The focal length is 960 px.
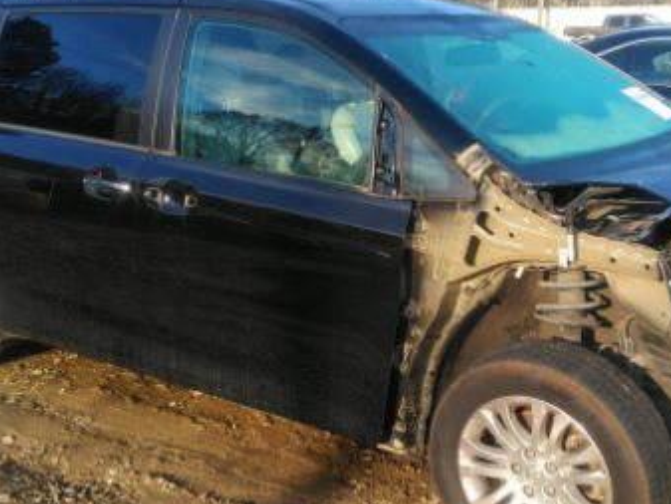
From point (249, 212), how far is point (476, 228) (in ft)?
2.78

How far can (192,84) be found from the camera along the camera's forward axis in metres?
3.71

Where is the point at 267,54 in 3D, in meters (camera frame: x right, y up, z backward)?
(-0.25, 0.73, -3.56)

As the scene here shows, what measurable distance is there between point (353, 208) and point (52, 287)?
1.63 m

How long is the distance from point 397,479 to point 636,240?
4.75ft

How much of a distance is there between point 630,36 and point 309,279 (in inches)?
228

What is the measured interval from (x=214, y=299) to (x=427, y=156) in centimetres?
102

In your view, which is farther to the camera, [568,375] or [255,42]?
[255,42]

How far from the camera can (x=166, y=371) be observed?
12.8 ft

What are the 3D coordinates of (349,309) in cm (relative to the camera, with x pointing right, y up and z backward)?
(5, -20, -328)

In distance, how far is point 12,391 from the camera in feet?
15.6

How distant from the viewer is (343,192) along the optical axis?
328cm

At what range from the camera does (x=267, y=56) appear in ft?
11.7

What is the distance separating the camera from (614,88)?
13.6 feet

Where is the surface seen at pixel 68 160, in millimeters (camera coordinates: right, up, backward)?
(-1089, 376, -3994)

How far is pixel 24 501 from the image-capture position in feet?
12.1

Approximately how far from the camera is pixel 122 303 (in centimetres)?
395

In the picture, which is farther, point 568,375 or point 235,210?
point 235,210

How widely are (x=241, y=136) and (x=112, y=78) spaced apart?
732mm

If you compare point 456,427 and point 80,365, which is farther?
point 80,365

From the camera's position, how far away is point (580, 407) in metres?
2.82

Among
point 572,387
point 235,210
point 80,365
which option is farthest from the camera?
point 80,365

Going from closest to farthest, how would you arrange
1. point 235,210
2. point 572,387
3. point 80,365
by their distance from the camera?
point 572,387 < point 235,210 < point 80,365
